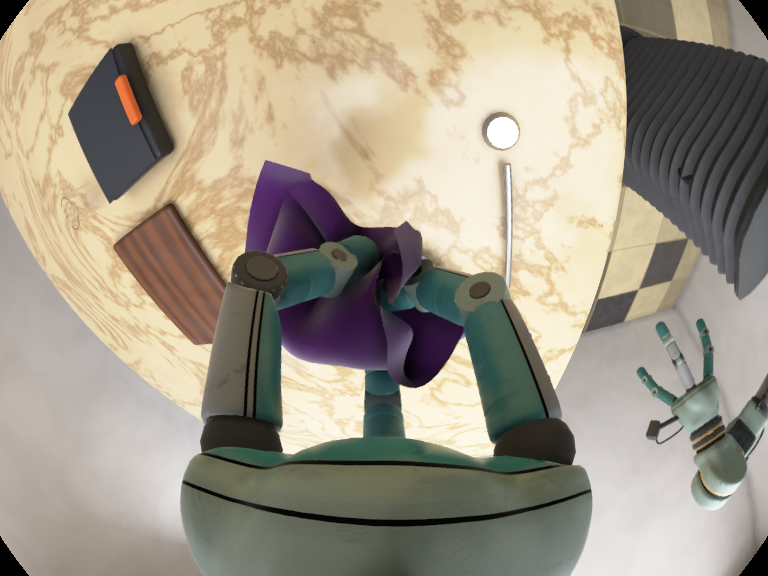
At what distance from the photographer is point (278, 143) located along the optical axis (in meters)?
0.224

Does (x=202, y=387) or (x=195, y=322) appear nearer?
(x=195, y=322)

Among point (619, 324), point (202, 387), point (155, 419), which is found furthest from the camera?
point (619, 324)

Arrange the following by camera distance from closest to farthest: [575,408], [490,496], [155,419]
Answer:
[490,496] < [155,419] < [575,408]

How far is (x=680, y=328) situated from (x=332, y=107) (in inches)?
102.60

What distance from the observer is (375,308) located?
0.339ft

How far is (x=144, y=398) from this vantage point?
40.77 inches

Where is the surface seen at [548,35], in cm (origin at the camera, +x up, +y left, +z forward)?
(21.7, -14.1, 13.4)

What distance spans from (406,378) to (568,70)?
28.5 cm

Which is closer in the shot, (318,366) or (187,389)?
(318,366)

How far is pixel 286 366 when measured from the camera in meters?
0.496

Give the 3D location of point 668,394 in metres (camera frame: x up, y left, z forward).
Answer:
(-0.169, -0.452, 0.244)

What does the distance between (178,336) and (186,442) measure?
139.0 centimetres

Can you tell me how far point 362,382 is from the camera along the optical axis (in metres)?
0.515

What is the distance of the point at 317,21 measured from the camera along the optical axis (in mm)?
146

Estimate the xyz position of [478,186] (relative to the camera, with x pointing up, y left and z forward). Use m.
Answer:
(0.099, -0.092, 0.245)

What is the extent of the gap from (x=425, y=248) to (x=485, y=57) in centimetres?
20.6

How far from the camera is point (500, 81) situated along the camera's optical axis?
174mm

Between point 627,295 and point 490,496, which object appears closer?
point 490,496

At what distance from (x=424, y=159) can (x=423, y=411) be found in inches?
21.93

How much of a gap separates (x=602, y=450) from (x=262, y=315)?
5.941 feet

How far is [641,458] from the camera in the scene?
0.846 m

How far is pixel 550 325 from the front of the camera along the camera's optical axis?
378 mm
